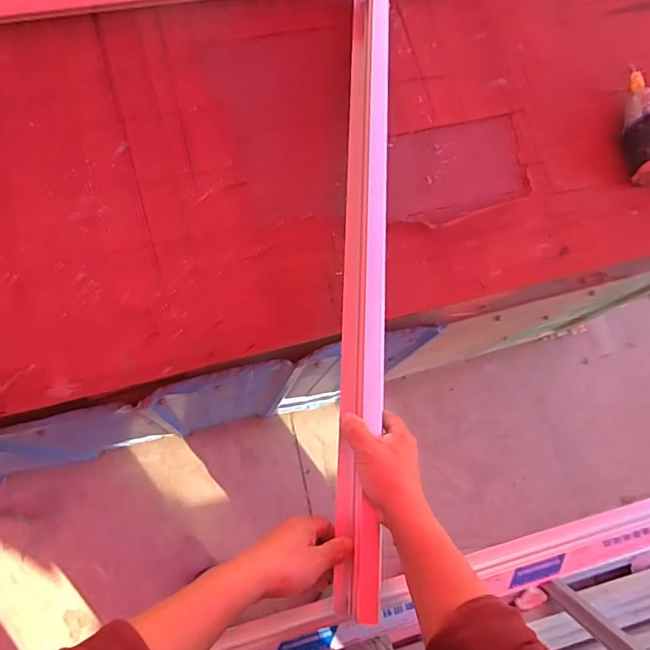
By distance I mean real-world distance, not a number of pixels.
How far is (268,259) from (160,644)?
0.468 meters

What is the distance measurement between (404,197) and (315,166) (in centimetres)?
13.0

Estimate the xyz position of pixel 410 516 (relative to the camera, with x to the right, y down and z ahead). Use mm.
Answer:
(78, 180, 456)

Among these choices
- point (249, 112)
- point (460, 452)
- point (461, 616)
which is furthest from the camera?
point (460, 452)

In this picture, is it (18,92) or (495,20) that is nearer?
(18,92)

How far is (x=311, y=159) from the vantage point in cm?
73.1

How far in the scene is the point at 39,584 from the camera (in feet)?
3.693

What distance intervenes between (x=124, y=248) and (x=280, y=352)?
0.787 feet

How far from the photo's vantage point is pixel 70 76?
70.1 cm

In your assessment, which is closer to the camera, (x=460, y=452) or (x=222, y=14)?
(x=222, y=14)

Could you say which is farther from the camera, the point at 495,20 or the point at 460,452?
the point at 460,452

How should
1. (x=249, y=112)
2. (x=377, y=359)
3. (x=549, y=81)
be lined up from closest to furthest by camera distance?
(x=377, y=359) → (x=249, y=112) → (x=549, y=81)

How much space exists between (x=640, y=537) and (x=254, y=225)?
61.2cm

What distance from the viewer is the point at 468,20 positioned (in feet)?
2.709

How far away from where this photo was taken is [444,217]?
73.3cm

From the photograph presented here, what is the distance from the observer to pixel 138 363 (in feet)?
2.032

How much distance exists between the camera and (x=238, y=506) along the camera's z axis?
1.265 metres

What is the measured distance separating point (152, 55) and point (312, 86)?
222mm

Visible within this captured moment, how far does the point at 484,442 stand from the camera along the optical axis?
55.69 inches

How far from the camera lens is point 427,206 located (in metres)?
0.736

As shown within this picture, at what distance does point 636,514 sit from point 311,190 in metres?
0.597

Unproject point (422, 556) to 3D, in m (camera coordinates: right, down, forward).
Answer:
(0.087, 0.212, 0.441)

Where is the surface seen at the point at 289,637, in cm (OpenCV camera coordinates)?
(-3.9, 33.7, 50.3)
